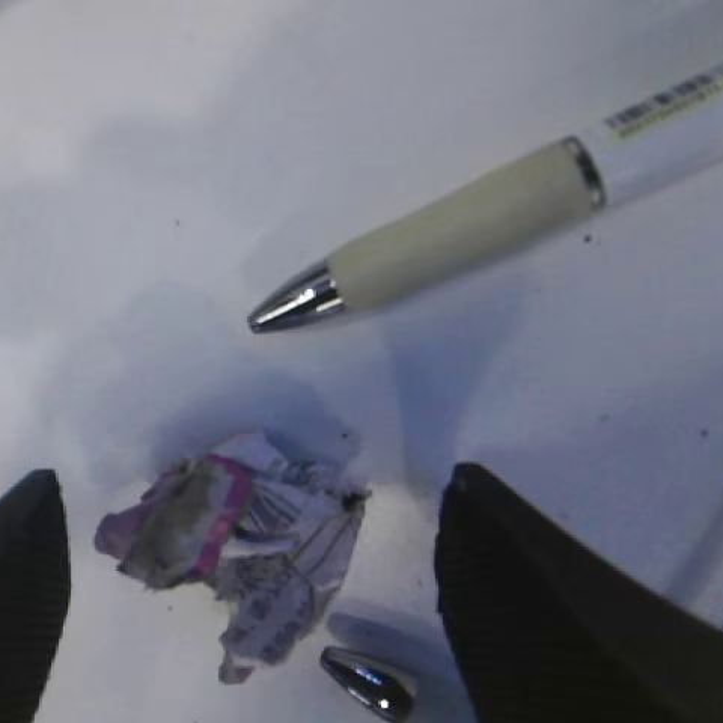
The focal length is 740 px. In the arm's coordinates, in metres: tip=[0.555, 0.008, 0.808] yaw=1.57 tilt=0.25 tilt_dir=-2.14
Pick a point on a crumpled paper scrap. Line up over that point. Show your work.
Crumpled paper scrap: at (231, 544)
Where the gripper would land: (247, 488)
Gap right in the picture ≈ -0.001 m
Gap up in the picture ≈ -0.003 m
Picture right, in the arm's axes = (cos(yaw), sin(yaw)) = (cos(1.57), sin(1.57)) = (0.001, 1.000)
Picture up, in the arm's axes = (-sin(yaw), cos(yaw)) = (-1.000, 0.001)
Move = gap right * picture right + gap up * picture up = -0.001 * (0.001, 1.000) + (-0.003) * (-1.000, 0.001) = (0.003, -0.001) m
Goal = tip + move = (0.555, 0.008) + (0.003, -0.001) = (0.558, 0.007) m
Length of the move = sqrt(0.003^2 + (-0.001)^2) = 0.003 m
Lined up before the move (within 0.02 m)? 0.003 < 0.02, so yes
